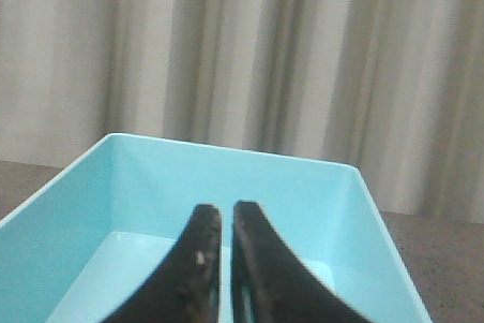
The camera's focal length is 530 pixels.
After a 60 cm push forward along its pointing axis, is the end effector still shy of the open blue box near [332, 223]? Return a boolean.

false

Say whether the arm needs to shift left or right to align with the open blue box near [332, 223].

right

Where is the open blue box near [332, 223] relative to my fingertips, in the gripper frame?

10.5 cm right / 19.7 cm down / 33.2 cm forward

